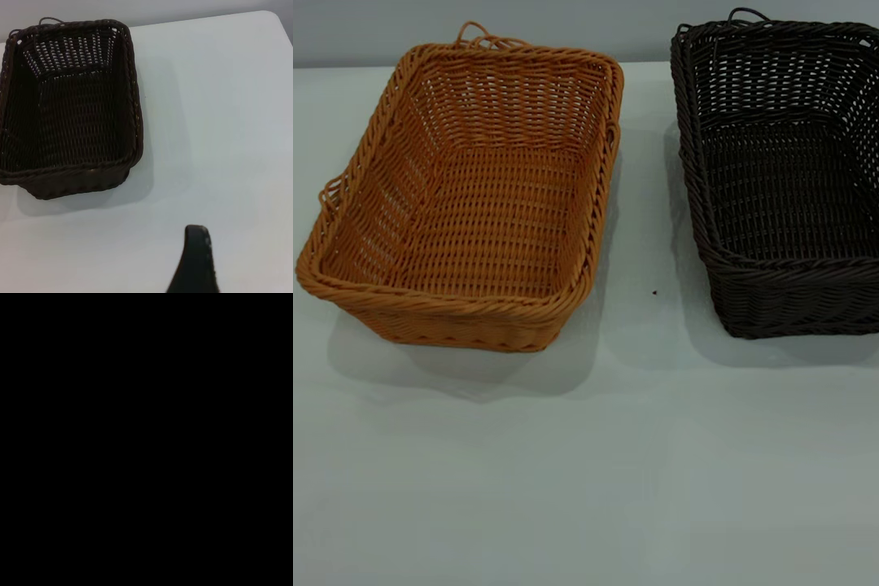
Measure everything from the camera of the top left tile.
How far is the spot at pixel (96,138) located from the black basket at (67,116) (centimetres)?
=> 6.9 cm.
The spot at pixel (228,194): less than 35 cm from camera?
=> Nope.
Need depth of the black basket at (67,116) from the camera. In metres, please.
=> 0.616 m.
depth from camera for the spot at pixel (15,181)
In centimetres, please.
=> 45.7 cm.
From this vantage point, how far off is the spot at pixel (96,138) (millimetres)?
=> 588 mm.
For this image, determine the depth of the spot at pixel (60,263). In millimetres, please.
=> 485 mm.
